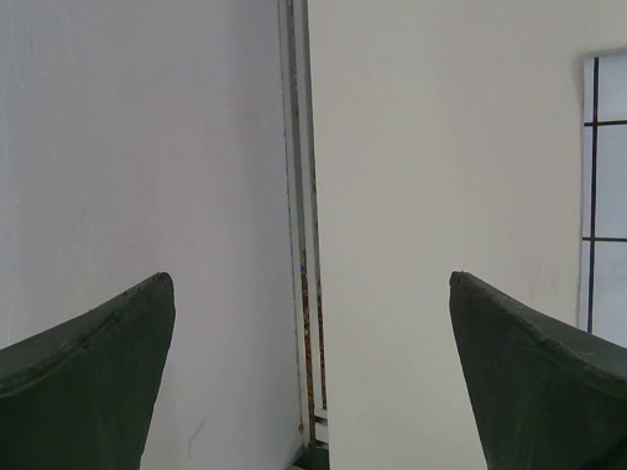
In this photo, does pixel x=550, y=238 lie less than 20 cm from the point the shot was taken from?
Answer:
No.
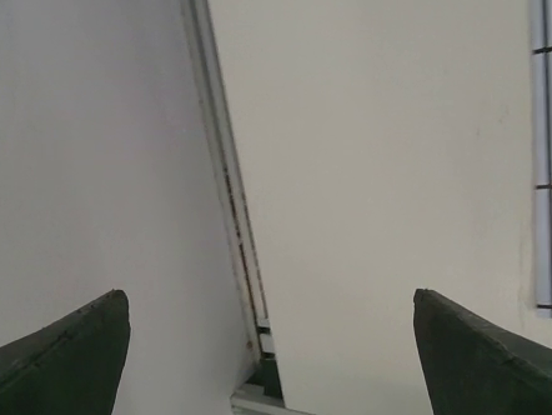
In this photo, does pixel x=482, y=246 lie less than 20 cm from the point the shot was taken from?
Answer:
No.
